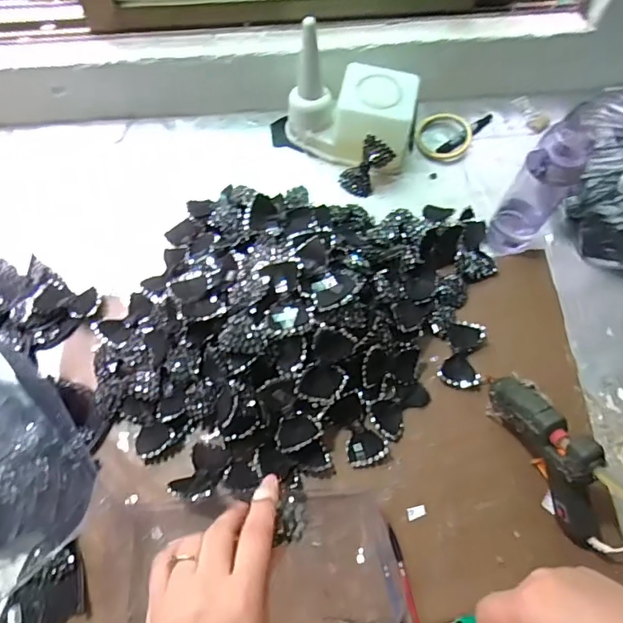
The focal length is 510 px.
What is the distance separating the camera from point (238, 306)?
60.1cm

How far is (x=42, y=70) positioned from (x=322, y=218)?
1.616 ft

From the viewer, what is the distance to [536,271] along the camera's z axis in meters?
0.781

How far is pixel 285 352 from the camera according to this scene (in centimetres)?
61.8

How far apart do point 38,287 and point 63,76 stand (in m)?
0.338

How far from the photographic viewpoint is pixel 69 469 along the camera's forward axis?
62.7 cm

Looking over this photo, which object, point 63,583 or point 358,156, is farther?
point 358,156

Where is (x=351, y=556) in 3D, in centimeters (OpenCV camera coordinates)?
(4.9, 29.4, 61.8)

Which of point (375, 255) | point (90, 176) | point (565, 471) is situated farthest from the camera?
point (90, 176)

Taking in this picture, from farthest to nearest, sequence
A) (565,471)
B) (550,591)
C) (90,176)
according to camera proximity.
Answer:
(90,176) → (565,471) → (550,591)

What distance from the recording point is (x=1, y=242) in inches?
29.53

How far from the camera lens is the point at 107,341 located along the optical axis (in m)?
0.698

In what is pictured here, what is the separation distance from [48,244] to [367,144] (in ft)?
1.650

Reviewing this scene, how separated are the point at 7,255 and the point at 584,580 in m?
0.779

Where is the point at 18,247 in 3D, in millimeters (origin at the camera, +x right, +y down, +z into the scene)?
(-425, -94, 748)

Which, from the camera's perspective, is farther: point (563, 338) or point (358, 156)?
point (358, 156)

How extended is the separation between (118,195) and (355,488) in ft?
1.837

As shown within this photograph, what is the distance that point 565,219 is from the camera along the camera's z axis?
2.606ft

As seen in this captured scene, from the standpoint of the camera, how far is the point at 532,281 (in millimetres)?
776

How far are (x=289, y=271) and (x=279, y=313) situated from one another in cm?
5.2

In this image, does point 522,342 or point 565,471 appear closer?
point 565,471

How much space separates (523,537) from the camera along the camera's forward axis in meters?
0.627

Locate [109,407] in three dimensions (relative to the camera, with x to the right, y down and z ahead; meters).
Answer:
(-0.257, 0.122, 0.653)
